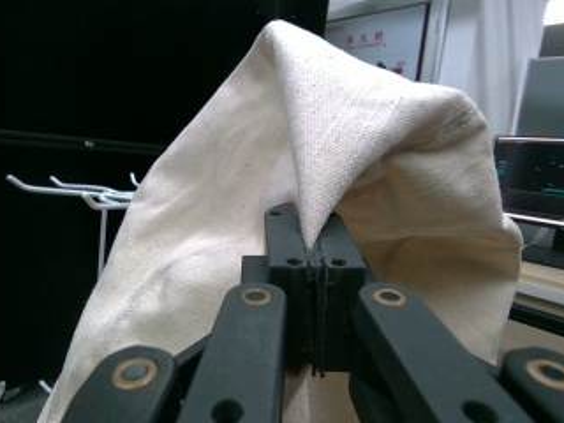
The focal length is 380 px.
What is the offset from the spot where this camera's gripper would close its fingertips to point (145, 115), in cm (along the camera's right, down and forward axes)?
(-44.9, -31.9, 111.5)

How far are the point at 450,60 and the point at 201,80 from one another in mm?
1150

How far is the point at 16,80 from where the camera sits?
0.974 meters

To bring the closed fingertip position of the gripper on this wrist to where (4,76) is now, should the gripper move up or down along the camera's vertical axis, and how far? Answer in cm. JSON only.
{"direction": "up", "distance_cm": 35.6}

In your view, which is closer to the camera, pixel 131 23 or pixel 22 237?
pixel 22 237

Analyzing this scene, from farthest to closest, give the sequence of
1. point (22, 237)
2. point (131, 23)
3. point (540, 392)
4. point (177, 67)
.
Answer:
1. point (177, 67)
2. point (131, 23)
3. point (22, 237)
4. point (540, 392)

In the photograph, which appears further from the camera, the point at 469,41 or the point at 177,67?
the point at 469,41

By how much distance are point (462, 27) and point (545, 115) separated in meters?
0.543

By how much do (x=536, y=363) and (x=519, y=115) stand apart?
6.938 ft

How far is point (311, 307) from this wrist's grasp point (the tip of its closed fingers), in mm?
32

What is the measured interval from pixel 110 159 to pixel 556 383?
1276 millimetres

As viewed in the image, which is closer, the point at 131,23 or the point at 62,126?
the point at 62,126

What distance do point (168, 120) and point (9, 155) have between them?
481 mm

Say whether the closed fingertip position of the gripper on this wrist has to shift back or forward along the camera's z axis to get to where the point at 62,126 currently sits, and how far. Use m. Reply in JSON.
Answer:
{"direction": "forward", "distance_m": 0.950}

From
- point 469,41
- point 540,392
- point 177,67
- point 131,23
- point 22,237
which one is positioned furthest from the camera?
point 469,41

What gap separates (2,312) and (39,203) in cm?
32.4

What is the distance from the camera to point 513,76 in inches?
73.94

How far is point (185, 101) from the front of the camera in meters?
1.319

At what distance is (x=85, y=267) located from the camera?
1172 mm

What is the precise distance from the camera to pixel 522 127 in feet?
5.941

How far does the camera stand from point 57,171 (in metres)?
1.075

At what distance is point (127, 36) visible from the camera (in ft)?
3.755

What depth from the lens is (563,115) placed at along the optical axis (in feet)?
5.637

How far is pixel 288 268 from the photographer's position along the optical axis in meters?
0.081

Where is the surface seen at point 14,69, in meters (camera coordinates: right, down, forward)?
(-0.700, -0.372, 0.967)

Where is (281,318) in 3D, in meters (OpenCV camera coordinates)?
(0.000, 0.018, 0.066)

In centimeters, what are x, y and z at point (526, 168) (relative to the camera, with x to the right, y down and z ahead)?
(98.4, -17.4, 158.1)
